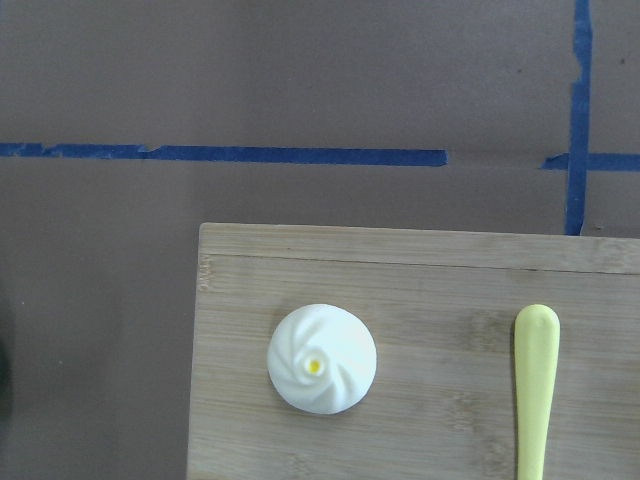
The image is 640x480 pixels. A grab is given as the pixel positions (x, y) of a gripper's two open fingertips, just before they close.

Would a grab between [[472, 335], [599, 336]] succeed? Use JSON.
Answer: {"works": true}

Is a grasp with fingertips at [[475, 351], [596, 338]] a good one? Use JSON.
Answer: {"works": true}

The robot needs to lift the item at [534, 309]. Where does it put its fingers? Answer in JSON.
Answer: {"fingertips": [[494, 346], [573, 357]]}

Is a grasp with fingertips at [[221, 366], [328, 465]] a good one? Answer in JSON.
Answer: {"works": false, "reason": "misses"}

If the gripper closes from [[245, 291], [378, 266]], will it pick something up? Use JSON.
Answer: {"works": false, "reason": "misses"}

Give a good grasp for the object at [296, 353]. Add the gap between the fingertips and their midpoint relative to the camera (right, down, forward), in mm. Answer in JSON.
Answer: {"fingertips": [[271, 306], [380, 406]], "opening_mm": 82, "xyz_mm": [2, 65, 259]}

